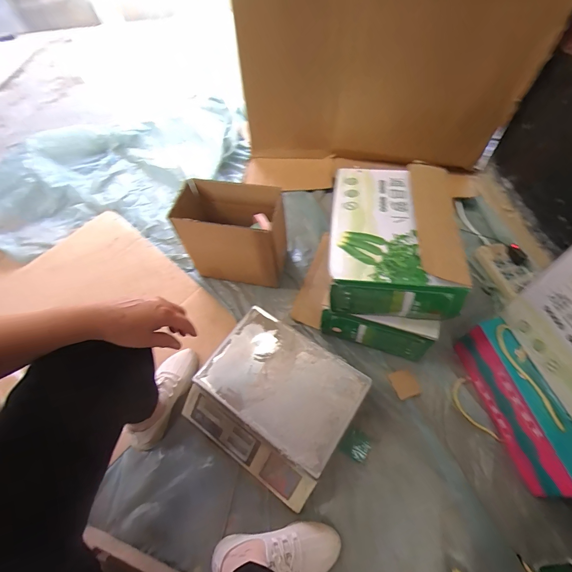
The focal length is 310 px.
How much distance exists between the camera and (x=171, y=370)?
764 millimetres

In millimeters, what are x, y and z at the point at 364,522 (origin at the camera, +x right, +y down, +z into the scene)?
(161, 485, 641)

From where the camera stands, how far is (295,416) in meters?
0.662

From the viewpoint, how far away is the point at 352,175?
794 mm

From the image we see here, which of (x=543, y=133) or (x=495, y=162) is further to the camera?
(x=495, y=162)

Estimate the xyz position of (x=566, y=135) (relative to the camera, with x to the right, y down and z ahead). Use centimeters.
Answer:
(76.5, -41.0, 85.2)

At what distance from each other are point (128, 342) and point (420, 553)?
67.8cm

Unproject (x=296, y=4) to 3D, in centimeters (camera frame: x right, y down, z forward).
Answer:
(3.0, -79.9, 88.9)

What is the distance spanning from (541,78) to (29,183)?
1696mm

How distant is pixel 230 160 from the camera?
127.6 cm

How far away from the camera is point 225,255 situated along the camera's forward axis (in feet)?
2.943

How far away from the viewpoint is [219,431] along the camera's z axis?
70.8 centimetres

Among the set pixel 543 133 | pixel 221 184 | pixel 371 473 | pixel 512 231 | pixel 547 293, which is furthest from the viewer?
pixel 512 231

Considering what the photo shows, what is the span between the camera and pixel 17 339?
357 mm

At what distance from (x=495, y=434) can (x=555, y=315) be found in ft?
0.999

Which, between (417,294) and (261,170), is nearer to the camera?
(417,294)

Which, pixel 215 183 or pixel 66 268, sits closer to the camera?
pixel 215 183

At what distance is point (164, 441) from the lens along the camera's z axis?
738mm

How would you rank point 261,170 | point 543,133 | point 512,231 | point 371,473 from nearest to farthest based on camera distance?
1. point 371,473
2. point 543,133
3. point 512,231
4. point 261,170

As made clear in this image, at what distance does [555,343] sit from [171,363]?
82.7cm

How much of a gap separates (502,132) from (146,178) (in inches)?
50.90

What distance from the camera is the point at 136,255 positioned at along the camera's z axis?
41.34 inches

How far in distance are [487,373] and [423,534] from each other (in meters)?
0.354
